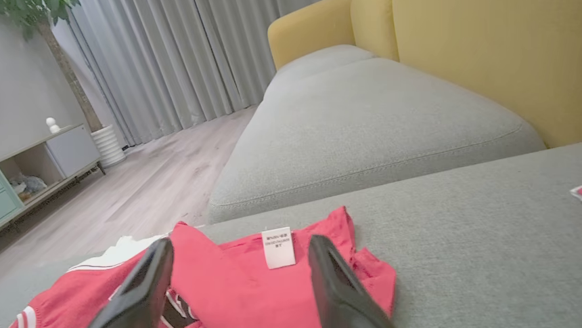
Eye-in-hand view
- is the mustard-yellow backrest at pixel x=513, y=39 further away than 3 feet from cam
(yes/no)
- no
- More than 0.43 feet between the camera and the surface at x=367, y=226? (yes/no)
- yes
- which is deeper the surface at x=135, y=220 or the surface at x=1, y=150
Use a full sentence.
- As for the surface at x=135, y=220 and the surface at x=1, y=150, the farther away is the surface at x=1, y=150.
- Tell me which of the surface at x=409, y=172 and the surface at x=80, y=205 is more distant from the lens. Use a full sentence.
- Given the surface at x=409, y=172 and the surface at x=80, y=205, the farther one from the lens is the surface at x=80, y=205.
